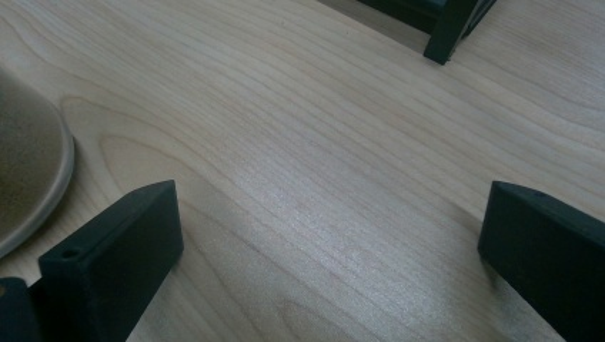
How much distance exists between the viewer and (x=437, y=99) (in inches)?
5.74

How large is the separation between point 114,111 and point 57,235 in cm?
5.8

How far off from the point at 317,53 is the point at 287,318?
0.408 ft

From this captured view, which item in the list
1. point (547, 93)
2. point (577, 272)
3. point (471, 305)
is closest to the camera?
point (577, 272)

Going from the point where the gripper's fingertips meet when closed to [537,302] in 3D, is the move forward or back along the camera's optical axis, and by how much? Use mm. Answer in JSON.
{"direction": "back", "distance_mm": 40}

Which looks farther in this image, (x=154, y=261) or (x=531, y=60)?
(x=531, y=60)

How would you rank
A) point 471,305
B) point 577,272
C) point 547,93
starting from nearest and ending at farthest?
1. point 577,272
2. point 471,305
3. point 547,93

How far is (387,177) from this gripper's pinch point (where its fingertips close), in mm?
30

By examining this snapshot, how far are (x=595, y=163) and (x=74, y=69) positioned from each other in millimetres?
243

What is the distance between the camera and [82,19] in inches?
6.71

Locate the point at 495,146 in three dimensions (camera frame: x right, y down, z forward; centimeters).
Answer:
(8.4, -1.1, 13.4)

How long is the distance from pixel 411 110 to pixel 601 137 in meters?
0.083

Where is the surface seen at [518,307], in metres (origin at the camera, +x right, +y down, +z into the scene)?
(0.073, 0.046, 0.104)

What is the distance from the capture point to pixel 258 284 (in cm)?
10.8

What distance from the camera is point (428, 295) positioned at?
10.7cm

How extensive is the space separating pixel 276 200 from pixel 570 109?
14.3cm

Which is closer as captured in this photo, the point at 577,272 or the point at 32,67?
the point at 577,272

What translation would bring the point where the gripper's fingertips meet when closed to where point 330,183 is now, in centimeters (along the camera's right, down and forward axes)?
(0.3, -0.2, 1.4)

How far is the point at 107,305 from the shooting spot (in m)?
0.057

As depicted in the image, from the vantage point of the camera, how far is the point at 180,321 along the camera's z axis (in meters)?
0.093

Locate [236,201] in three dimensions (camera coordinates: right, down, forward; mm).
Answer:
(-26, 12, 122)

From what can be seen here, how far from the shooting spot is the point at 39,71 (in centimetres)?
15.3

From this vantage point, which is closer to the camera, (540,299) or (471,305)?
(540,299)

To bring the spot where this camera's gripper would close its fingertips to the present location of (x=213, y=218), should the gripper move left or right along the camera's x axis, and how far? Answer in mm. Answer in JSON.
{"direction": "left", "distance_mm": 43}

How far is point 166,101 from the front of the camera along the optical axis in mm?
145

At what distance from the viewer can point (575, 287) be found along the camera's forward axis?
0.063m

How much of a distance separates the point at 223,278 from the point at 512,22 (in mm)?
199
